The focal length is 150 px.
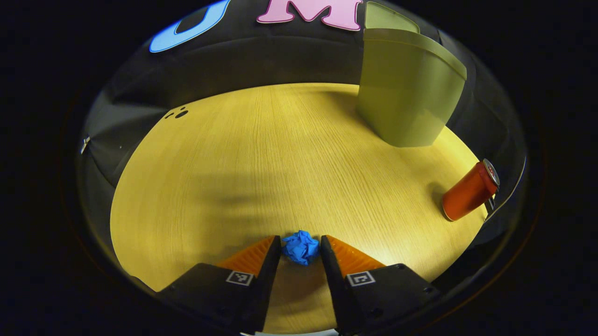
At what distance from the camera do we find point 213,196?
17.8 centimetres

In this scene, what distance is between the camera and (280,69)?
16.48 inches

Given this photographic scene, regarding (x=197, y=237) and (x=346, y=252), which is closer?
(x=346, y=252)

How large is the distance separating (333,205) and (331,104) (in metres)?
0.335

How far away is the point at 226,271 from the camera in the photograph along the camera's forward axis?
0.063m

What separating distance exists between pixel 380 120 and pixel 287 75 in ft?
1.322

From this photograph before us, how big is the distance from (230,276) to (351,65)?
695 millimetres

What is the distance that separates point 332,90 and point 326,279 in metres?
0.584

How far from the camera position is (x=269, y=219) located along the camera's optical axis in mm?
162

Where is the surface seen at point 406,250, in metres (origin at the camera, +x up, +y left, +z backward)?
(-0.114, -0.138, -0.128)

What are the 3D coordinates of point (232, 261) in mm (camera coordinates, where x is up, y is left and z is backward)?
(-75, 49, -84)

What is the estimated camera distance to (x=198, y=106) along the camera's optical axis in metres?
0.397

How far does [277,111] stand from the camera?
13.16 inches

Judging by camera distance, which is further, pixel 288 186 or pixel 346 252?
pixel 288 186

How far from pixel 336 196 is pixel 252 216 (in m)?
0.108

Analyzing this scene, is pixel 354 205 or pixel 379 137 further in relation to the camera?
pixel 379 137

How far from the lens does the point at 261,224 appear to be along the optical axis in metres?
0.157

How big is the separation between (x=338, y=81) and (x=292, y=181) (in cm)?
57.2

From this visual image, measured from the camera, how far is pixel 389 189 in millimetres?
192

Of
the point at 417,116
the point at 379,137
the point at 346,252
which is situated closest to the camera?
the point at 346,252

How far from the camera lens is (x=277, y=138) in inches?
10.37

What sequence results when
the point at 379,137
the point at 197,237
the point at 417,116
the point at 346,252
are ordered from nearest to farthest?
the point at 346,252 < the point at 197,237 < the point at 417,116 < the point at 379,137

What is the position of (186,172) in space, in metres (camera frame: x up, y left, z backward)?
(0.000, 0.195, -0.205)
